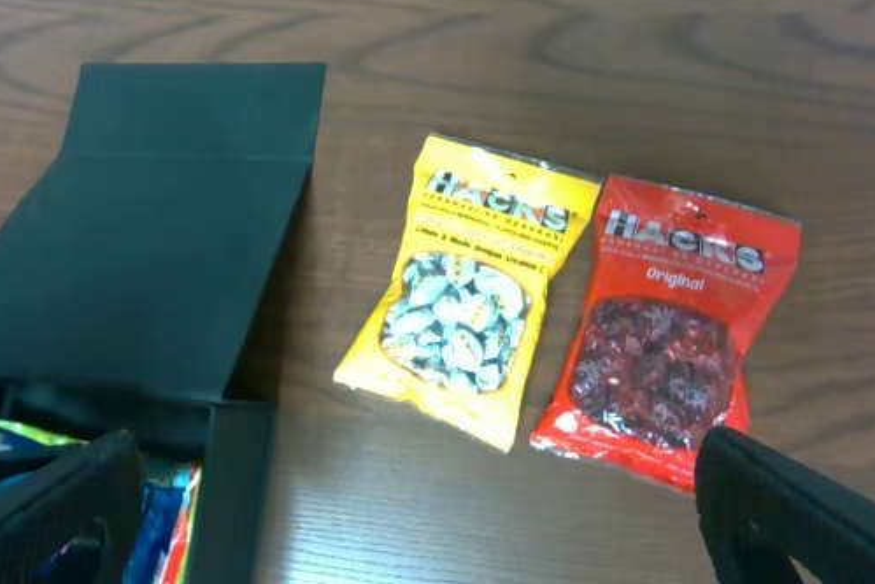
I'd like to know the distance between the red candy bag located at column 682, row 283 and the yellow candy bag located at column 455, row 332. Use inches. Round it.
5
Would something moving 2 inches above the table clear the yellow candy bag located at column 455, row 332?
Yes.
